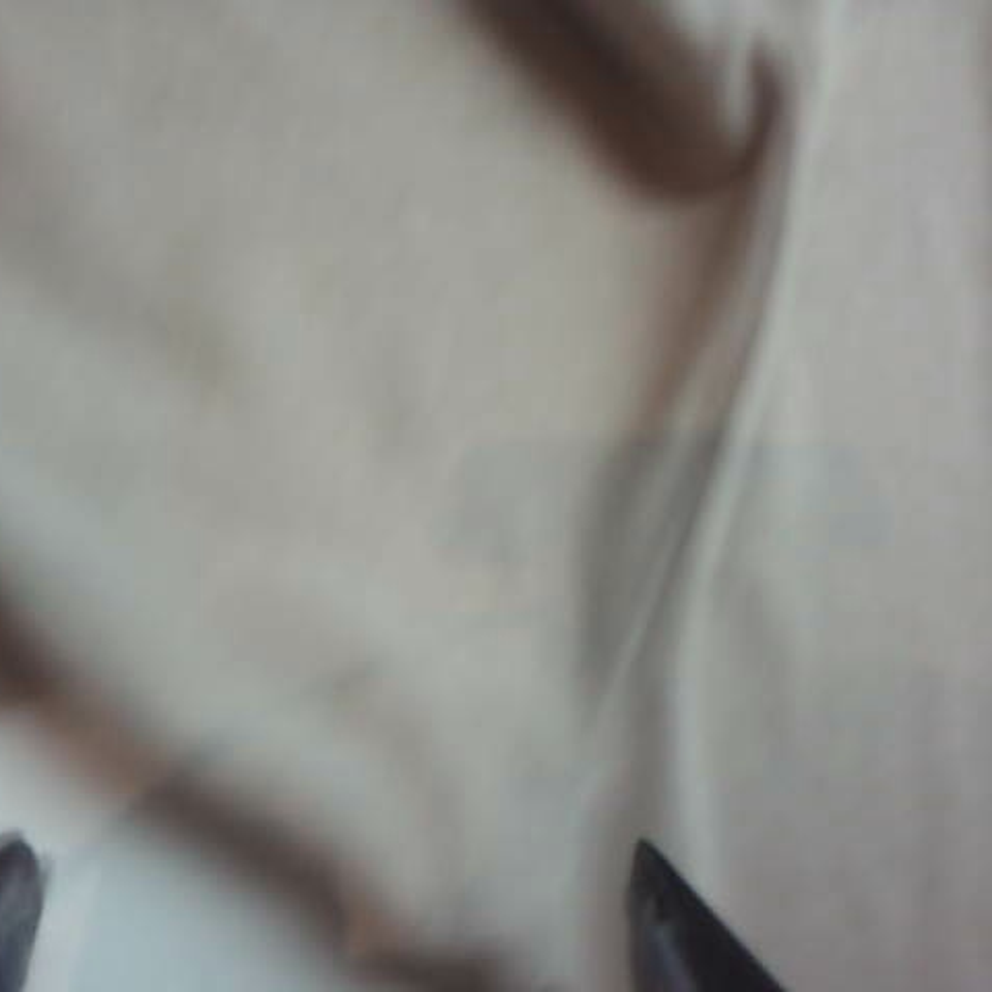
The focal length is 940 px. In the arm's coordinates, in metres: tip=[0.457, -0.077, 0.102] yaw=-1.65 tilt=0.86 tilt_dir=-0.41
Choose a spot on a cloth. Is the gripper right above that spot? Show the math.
Cloth: pixel (497, 422)
Spot straight below the gripper: (217, 835)
Gap right in the image ~ 0.046 m
Gap up in the image ~ 0.076 m
Image right, in the arm's axes = (cos(yaw), sin(yaw)) = (cos(-1.65), sin(-1.65)) = (-0.079, -0.997)
Image up, in the arm's axes = (-sin(yaw), cos(yaw)) = (0.997, -0.079)
Move = gap right * image right + gap up * image up = 0.046 * (-0.079, -0.997) + 0.076 * (0.997, -0.079) = (0.072, -0.052) m
Target = tip + move = (0.457, -0.077) + (0.072, -0.052) = (0.529, -0.129) m
Distance to move = sqrt(0.072**2 + (-0.052)**2) = 0.089 m
Lined up (within 0.02 m)? 0.089 >= 0.02, so no
